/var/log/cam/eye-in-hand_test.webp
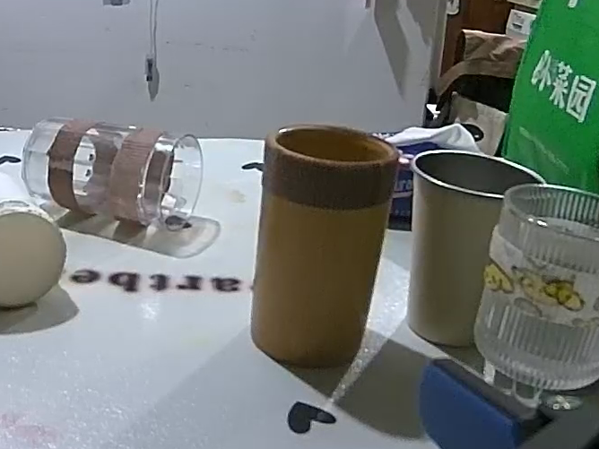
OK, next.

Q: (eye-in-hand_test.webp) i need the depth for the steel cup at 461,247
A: Around 35.5 cm.
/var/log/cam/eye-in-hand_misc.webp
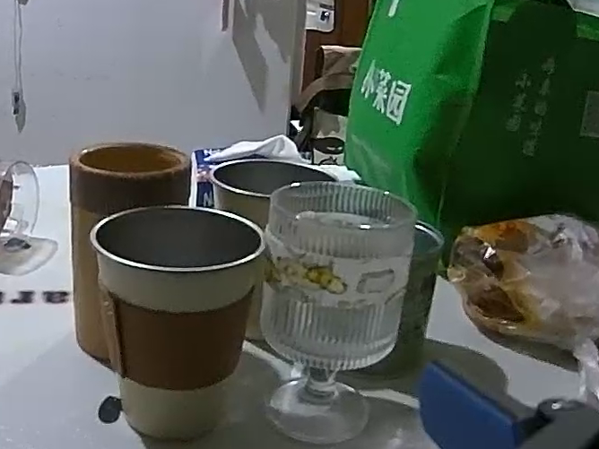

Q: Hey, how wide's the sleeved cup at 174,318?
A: Around 6.6 cm.
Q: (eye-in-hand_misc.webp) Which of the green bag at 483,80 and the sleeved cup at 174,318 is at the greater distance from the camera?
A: The green bag.
